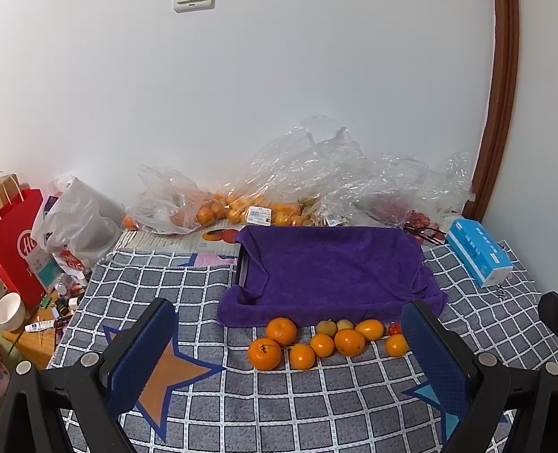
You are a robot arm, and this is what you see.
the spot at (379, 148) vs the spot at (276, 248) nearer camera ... spot at (276, 248)
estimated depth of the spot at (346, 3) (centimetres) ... 43.1
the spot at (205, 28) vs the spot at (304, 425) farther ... spot at (205, 28)
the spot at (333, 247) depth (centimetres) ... 52.4
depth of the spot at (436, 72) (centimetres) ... 51.3
